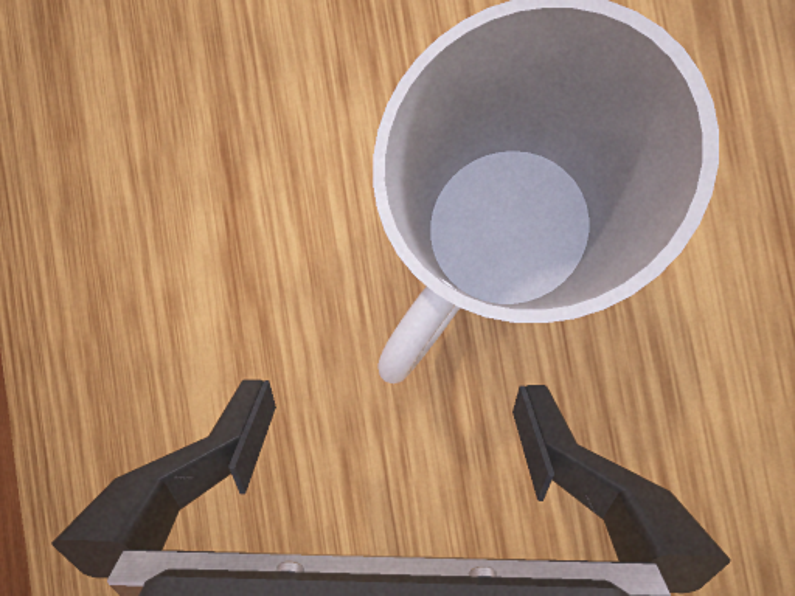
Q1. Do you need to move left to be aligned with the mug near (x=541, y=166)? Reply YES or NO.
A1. NO

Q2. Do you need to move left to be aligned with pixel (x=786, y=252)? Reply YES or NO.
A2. NO

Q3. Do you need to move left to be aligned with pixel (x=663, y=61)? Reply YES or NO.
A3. NO

